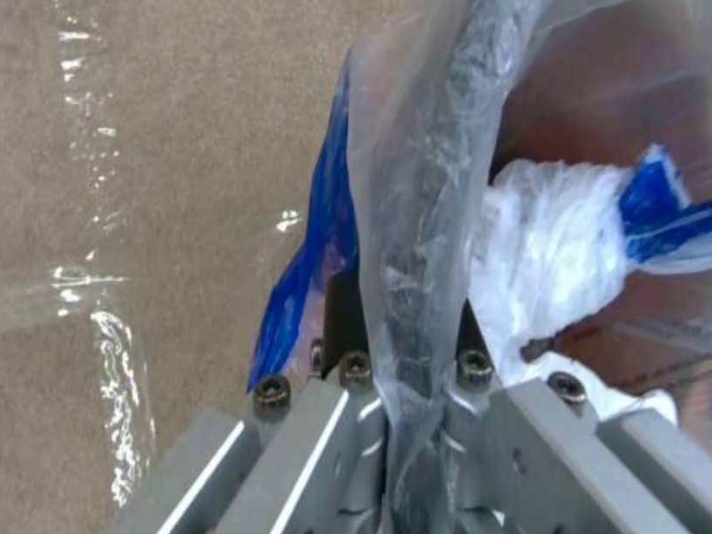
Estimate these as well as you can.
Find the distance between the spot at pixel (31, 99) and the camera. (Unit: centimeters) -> 37.5 centimeters
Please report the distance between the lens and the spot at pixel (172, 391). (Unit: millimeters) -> 377 millimeters
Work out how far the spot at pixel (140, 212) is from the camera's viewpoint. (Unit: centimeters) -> 38.6 centimeters
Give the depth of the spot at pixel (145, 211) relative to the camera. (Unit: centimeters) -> 38.7 centimeters
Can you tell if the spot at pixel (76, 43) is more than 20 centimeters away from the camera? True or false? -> true
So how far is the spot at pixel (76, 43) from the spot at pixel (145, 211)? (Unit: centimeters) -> 13.6 centimeters
